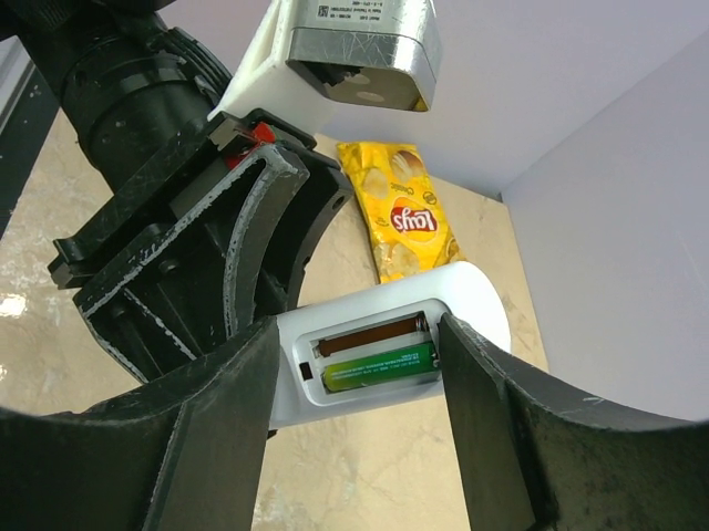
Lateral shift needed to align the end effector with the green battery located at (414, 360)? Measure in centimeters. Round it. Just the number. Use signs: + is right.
+2
